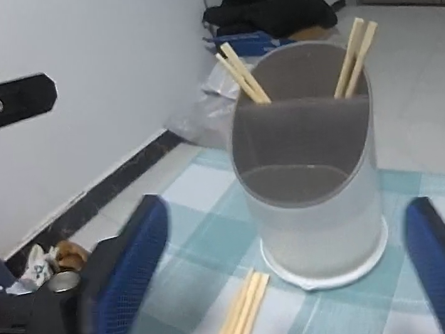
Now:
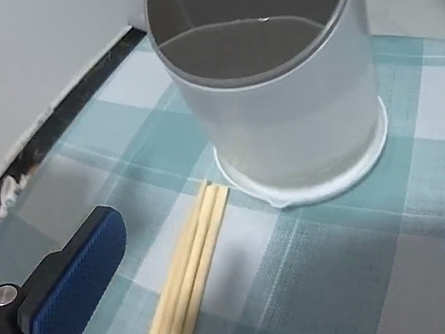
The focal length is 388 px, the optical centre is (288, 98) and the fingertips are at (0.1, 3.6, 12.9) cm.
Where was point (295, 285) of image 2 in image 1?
out of view
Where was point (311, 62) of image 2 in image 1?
[338, 197]
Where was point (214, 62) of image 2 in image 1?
[275, 190]
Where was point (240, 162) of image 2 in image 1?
[282, 257]
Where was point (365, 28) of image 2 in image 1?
[375, 166]
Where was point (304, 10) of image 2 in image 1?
[336, 163]
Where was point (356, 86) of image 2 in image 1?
[366, 211]
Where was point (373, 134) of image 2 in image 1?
[377, 243]
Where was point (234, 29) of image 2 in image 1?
[290, 170]
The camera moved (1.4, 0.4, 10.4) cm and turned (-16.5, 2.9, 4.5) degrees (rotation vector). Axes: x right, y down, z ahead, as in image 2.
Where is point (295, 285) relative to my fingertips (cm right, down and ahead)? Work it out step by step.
In image 1: out of view, so can't triangulate
Estimated depth ≈ 19.0 cm
Right of the camera ≈ 0.4 cm
Down from the camera ≈ 10.0 cm
Offset = (right, down, depth) - fingertips = (0.4, 10.0, 19.0) - (0.1, 3.6, 12.9) = (0.3, 6.4, 6.1) cm
If I closed now, would that point be between the fingertips? no
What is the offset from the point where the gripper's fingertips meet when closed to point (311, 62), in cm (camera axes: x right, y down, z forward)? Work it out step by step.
In image 1: (338, 197)
Lens distortion: too large to triangulate
Estimated depth ≈ 15.6 cm
Right of the camera = (x - centre x) · depth / focal length = (311 - 288) · 15.6 / 388 = 0.9 cm
Down from the camera = (y - centre y) · depth / focal length = (62 - 98) · 15.6 / 388 = -1.4 cm
Offset = (right, down, depth) - fingertips = (0.9, -1.4, 15.6) - (0.1, 3.6, 12.9) = (0.8, -5.0, 2.7) cm
If I closed now, would that point be between the fingertips? no
